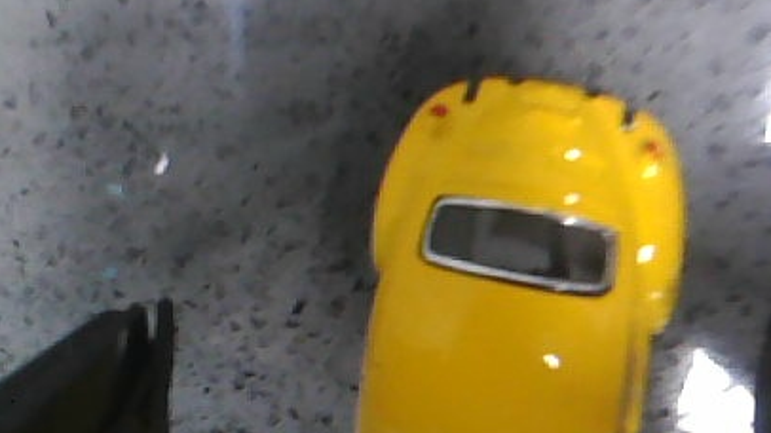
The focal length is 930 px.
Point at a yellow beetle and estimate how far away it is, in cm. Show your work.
Location: (530, 225)
Endpoints: (367, 354), (642, 394)
Size in the image = sqrt((642 - 367)^2 + (394 - 354)^2) = 278 px
True size ≈ 3.3 cm
Distance from the camera = focal length * true size / size in the image = 930 * 3.3 / 278 = 11.0 cm
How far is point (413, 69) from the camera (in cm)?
15.7
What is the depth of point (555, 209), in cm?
11.1
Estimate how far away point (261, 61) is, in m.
0.161
